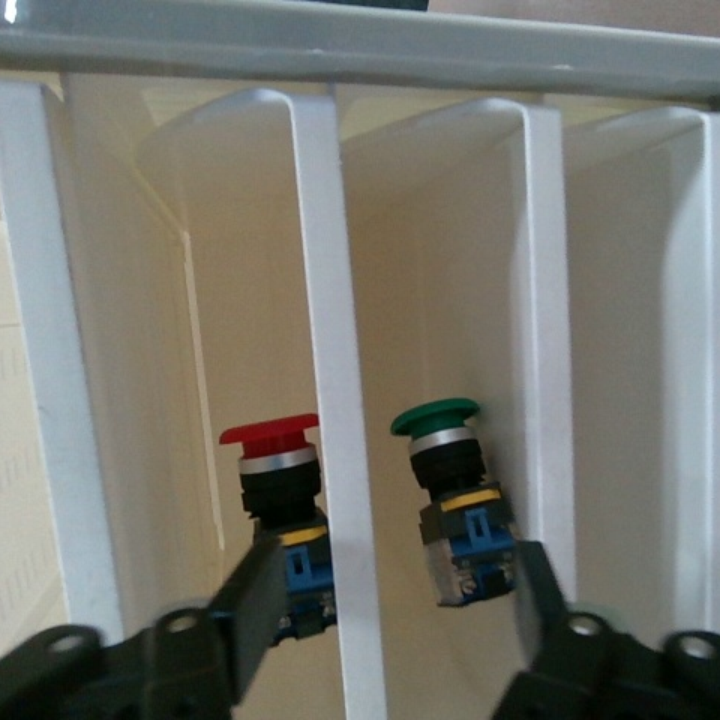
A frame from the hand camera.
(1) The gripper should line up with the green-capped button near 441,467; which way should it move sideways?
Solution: right
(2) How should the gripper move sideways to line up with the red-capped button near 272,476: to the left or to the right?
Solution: left
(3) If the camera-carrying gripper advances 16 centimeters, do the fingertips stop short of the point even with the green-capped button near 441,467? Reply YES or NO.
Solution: NO.
